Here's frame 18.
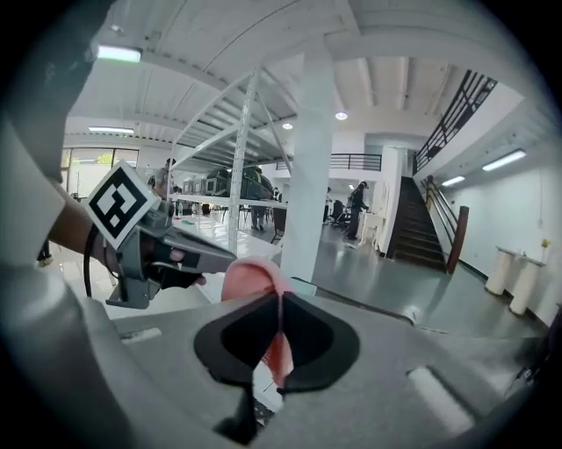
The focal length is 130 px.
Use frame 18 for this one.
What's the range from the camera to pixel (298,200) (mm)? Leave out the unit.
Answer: 932
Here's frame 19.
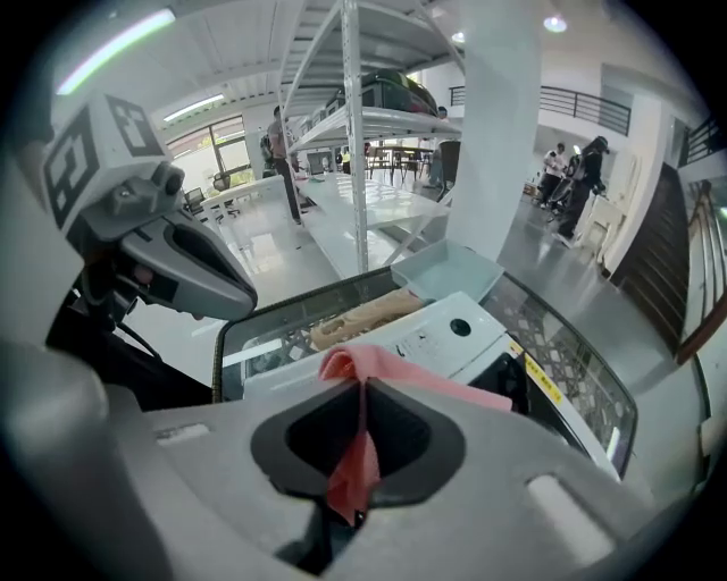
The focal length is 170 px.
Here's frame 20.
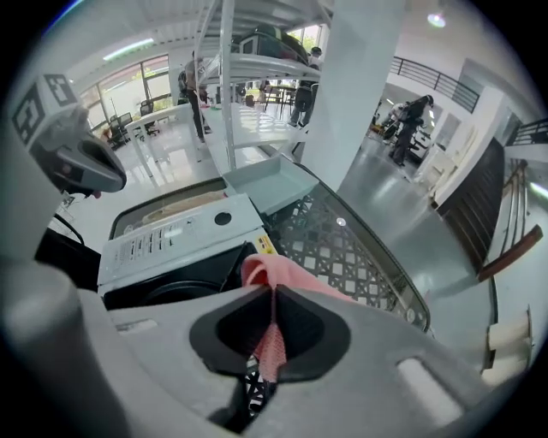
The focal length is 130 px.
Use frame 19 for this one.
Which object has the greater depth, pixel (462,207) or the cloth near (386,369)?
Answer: pixel (462,207)
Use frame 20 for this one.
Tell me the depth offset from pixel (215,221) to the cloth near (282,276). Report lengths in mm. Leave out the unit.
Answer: -47
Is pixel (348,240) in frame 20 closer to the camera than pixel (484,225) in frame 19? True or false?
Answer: True.
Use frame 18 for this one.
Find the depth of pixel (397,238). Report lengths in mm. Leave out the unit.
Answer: 2032
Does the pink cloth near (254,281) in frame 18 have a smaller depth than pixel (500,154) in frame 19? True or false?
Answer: True.
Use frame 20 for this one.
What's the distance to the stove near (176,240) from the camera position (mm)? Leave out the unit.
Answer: 132
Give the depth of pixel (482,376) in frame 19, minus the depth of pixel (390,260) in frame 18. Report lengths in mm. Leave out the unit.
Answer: -1905
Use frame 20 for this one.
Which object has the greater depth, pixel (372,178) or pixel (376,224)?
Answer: pixel (372,178)
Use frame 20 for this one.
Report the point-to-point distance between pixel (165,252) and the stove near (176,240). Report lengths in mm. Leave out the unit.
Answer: 20
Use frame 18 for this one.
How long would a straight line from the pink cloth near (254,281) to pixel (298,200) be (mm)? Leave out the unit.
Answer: 860
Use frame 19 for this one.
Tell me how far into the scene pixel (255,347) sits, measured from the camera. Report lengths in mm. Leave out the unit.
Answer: 246
